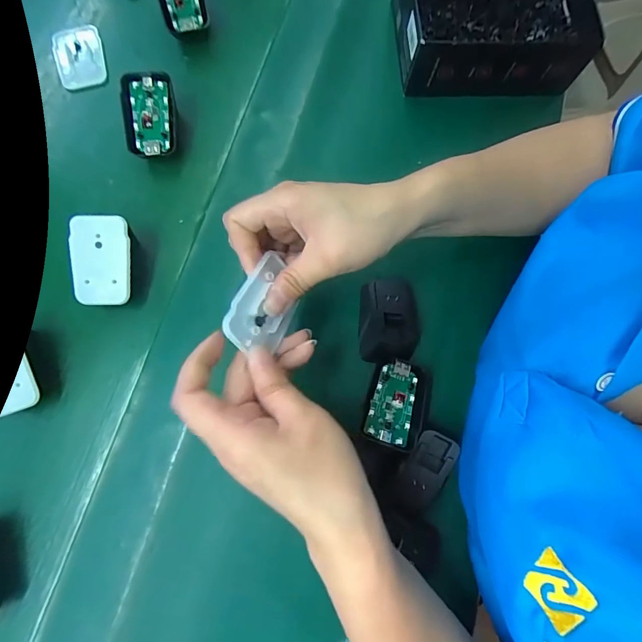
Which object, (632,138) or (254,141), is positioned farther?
(254,141)

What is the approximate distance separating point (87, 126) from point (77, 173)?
0.172ft

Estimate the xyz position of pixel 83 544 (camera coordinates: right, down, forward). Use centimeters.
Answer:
(-17.4, 16.3, 29.4)

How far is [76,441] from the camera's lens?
0.320 meters

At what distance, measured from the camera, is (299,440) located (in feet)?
0.644

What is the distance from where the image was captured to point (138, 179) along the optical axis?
36.9 cm

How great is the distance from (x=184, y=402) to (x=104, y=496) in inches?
6.15

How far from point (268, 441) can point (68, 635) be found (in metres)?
0.241

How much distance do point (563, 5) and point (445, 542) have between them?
512 millimetres

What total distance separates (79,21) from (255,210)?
1.165 feet

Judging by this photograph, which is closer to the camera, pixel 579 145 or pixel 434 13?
pixel 579 145

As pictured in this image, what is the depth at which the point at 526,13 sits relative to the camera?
16.21 inches

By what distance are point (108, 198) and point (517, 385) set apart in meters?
0.358

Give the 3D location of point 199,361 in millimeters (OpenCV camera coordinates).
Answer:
(-67, 22, 220)

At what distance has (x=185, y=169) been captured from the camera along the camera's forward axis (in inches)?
14.93

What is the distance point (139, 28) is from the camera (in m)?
0.403

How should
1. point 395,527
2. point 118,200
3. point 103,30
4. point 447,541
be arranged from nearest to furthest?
point 395,527, point 447,541, point 118,200, point 103,30

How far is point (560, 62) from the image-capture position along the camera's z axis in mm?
367

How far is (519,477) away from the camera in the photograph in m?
0.189

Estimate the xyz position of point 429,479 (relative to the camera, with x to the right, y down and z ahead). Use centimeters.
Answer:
(7.8, 11.5, 29.1)

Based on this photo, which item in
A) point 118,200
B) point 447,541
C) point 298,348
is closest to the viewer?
point 298,348

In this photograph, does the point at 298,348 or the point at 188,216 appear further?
the point at 188,216

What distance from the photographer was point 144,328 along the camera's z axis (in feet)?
1.114
